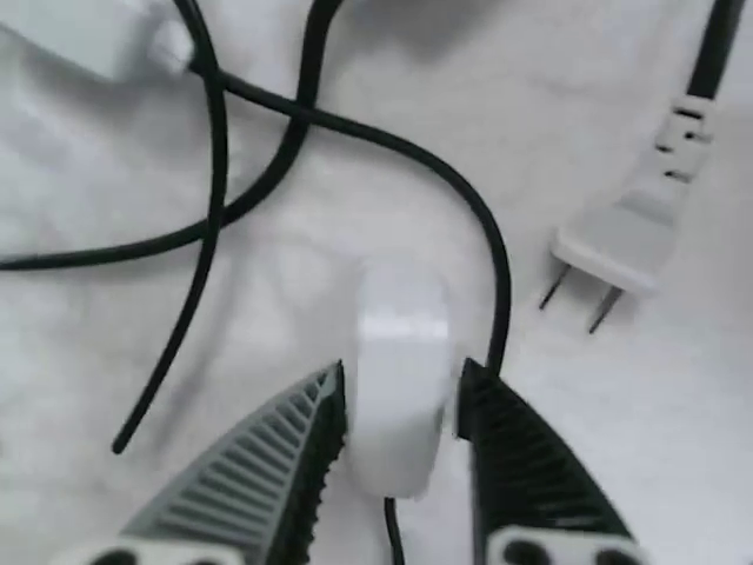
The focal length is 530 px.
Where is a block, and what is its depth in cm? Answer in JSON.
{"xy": [397, 352], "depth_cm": 10.2}
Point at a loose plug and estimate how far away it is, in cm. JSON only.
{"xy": [618, 243], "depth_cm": 11.3}
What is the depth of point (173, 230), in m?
0.14
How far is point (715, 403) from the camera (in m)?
0.13
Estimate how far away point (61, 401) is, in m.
0.16
